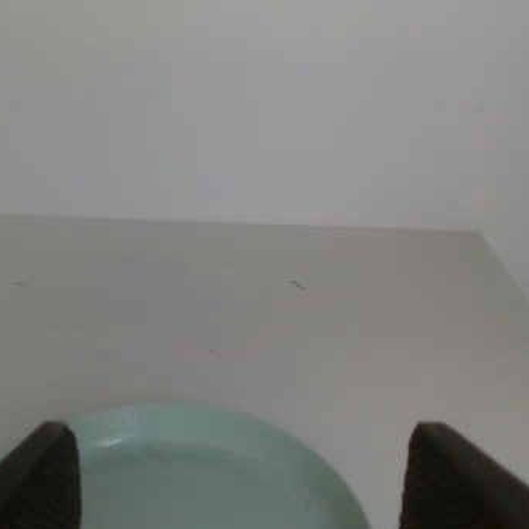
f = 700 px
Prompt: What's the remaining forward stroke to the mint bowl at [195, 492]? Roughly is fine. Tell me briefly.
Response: Approx. 184 millimeters.

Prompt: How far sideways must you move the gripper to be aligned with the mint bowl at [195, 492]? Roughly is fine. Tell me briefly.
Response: It's 12 millimeters to the left.

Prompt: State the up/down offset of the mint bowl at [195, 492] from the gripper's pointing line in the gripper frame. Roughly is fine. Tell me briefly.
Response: Around 139 millimeters down, I think.

